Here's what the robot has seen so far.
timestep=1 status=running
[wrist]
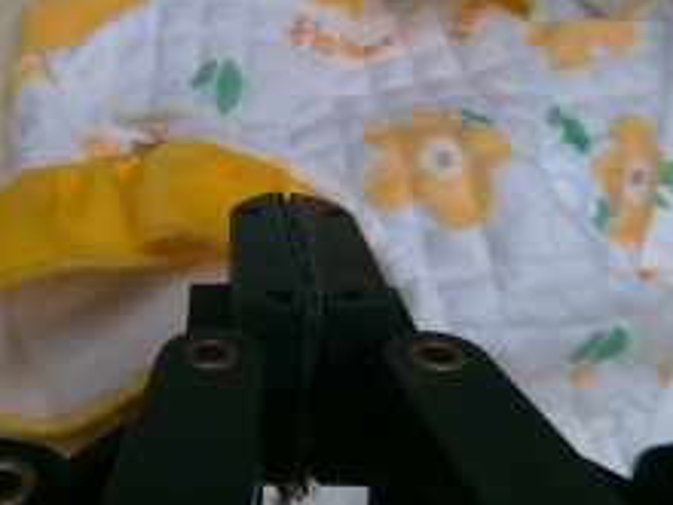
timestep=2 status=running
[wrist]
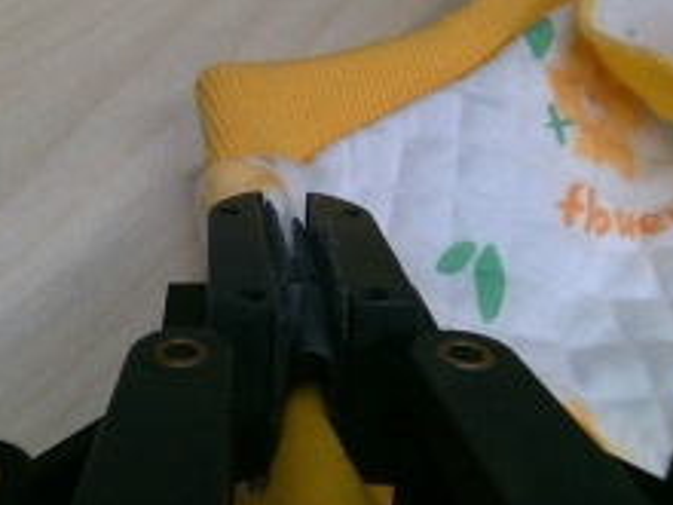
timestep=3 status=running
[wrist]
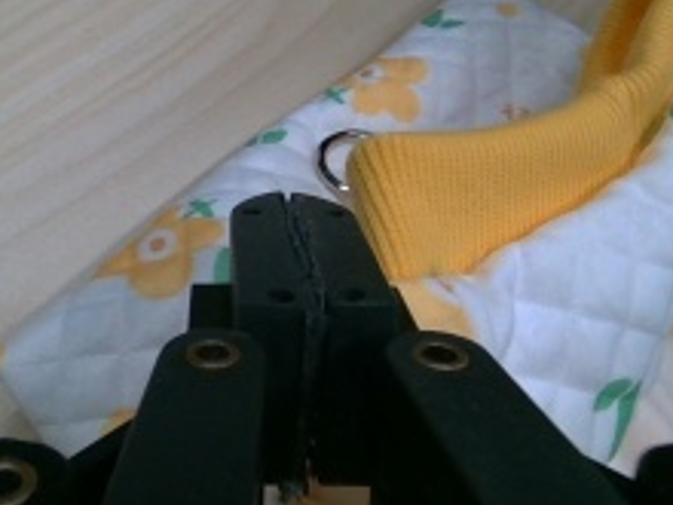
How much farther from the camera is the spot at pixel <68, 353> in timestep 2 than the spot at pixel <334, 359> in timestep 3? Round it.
4 centimetres
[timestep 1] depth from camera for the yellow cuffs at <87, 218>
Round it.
Around 11 centimetres
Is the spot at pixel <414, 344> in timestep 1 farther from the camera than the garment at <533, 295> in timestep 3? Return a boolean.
False
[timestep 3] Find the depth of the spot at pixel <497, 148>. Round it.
Around 12 centimetres
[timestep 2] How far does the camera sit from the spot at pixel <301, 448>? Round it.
Around 8 centimetres
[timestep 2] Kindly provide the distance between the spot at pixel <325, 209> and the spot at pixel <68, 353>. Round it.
Around 6 centimetres
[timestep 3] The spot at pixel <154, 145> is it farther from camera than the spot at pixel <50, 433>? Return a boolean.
True
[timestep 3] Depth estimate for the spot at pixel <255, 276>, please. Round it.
Around 8 centimetres
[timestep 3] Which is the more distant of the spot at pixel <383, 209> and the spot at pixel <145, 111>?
The spot at pixel <145, 111>
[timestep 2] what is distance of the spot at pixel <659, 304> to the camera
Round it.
Around 14 centimetres
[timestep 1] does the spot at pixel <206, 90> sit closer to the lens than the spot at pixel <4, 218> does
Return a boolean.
False
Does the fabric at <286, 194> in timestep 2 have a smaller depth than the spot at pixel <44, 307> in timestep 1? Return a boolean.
True
